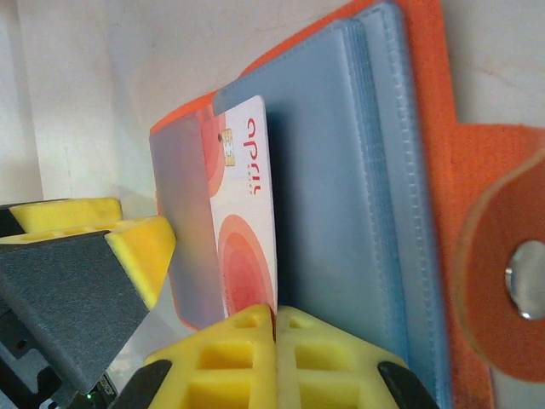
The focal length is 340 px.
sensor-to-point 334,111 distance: 74 millimeters
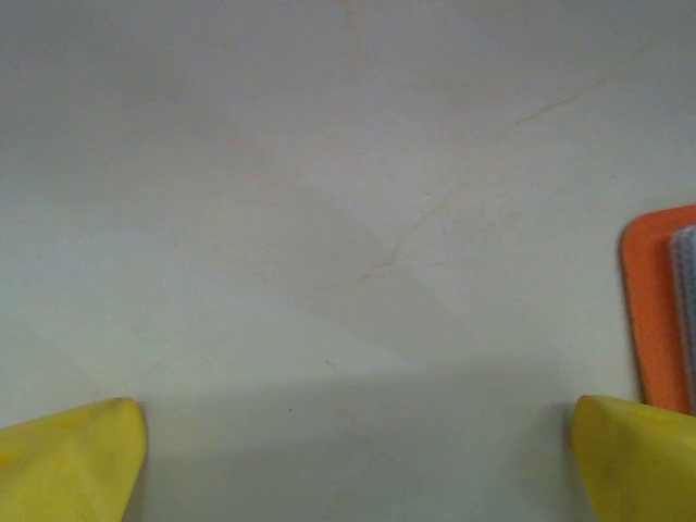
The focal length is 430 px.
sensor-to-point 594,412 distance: 85 millimeters
